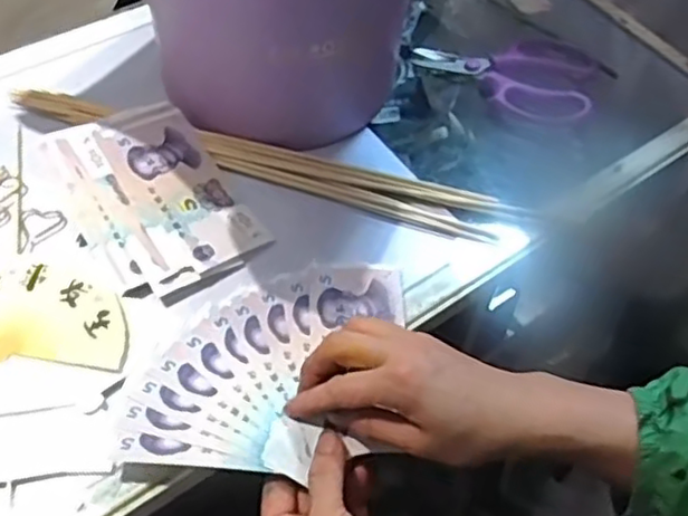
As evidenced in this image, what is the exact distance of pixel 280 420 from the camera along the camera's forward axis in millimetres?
430

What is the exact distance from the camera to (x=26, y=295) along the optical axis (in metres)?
0.478

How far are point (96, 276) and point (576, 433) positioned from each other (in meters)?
0.315

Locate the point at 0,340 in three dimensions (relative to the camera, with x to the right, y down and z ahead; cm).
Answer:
(-21.2, 5.0, 46.0)

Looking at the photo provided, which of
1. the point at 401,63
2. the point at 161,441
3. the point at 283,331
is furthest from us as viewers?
the point at 401,63

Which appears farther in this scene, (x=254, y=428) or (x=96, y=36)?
(x=96, y=36)

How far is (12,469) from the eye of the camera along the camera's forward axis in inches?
16.55

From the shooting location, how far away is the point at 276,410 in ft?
1.443

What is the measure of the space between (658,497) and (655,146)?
0.301 meters

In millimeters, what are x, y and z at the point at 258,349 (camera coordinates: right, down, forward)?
(-54, 58, 467)

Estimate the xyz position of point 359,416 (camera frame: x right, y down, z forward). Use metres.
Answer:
(0.009, 0.089, 0.417)

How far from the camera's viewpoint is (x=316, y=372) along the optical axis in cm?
42.6

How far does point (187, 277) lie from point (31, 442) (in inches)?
5.27

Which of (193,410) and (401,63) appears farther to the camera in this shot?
(401,63)

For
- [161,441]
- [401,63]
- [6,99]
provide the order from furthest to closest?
[401,63] → [6,99] → [161,441]

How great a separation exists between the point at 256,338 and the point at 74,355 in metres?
0.111

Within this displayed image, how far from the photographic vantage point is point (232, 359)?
46.2cm

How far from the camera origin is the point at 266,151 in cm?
55.0

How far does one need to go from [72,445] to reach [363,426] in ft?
0.553

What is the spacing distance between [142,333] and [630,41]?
502mm

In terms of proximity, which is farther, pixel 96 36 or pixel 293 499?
pixel 96 36

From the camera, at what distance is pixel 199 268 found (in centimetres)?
49.1

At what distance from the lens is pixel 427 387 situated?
0.388 meters
